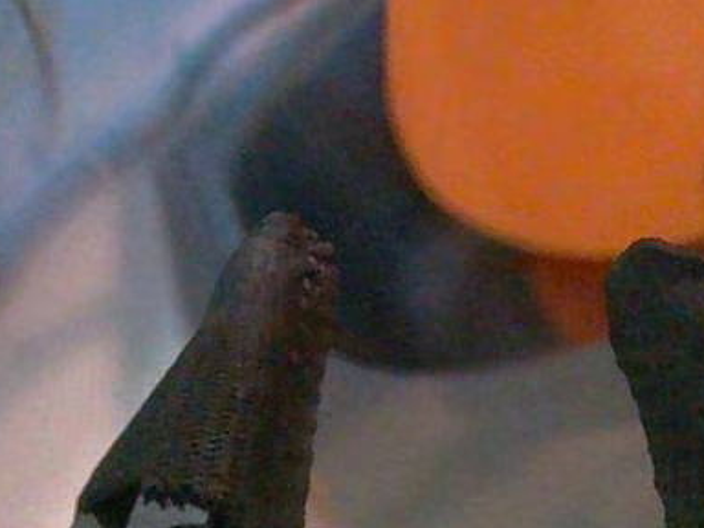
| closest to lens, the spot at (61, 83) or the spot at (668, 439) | spot at (668, 439) |
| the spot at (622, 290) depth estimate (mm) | 94 |
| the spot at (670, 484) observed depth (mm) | 82 |
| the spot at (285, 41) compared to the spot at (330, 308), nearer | spot at (330, 308) |
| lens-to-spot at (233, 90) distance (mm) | 476 |
